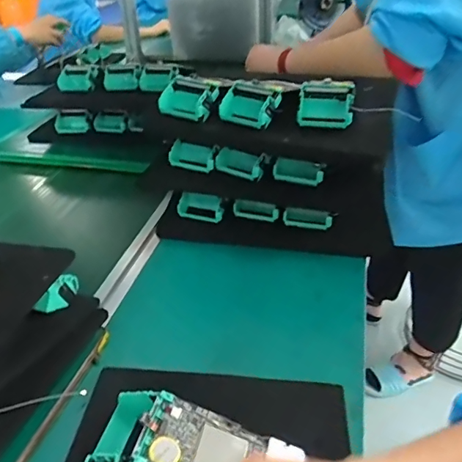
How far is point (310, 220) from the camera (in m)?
0.676
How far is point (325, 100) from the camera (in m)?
0.608
